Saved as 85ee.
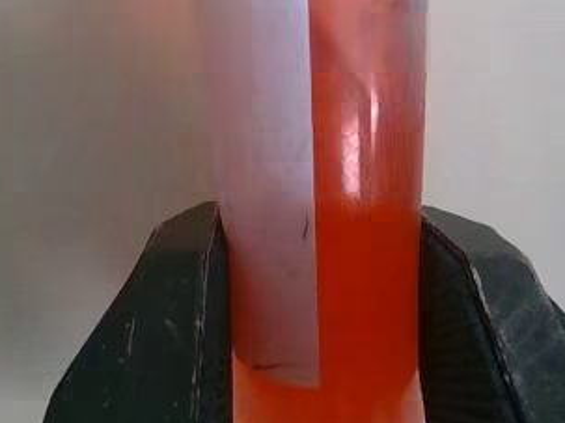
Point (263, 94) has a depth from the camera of 7.9 cm.
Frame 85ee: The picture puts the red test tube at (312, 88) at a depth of 7.8 cm.
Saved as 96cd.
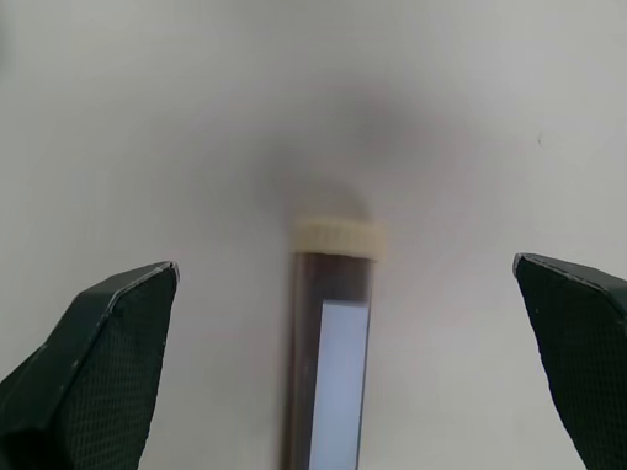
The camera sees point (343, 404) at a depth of 15.9 cm.
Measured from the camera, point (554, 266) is 8.8 cm away.
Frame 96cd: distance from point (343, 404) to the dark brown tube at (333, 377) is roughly 0.9 cm
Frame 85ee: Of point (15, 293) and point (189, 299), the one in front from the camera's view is point (189, 299).
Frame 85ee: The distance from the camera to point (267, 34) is 7.7 cm.
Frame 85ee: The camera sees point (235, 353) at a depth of 9.5 cm.
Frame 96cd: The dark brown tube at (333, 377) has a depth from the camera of 15.9 cm.
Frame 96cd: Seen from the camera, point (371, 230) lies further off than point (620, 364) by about 9.5 cm.
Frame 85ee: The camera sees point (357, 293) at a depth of 8.6 cm.
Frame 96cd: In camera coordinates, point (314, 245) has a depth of 16.5 cm.
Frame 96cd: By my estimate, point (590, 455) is 7.6 cm from the camera.
